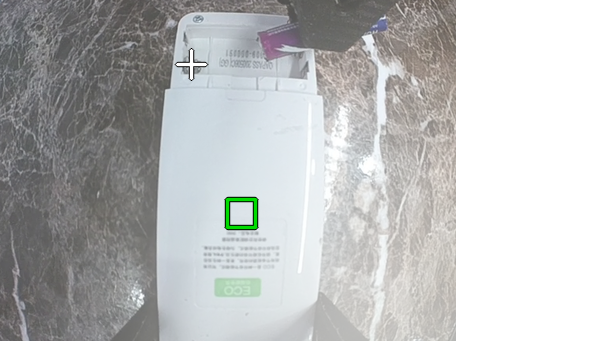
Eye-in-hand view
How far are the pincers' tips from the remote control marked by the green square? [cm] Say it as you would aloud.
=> four centimetres
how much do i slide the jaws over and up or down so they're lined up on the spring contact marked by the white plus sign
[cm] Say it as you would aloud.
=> two centimetres to the left, eight centimetres up
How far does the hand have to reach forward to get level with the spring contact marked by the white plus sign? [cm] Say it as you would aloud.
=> four centimetres
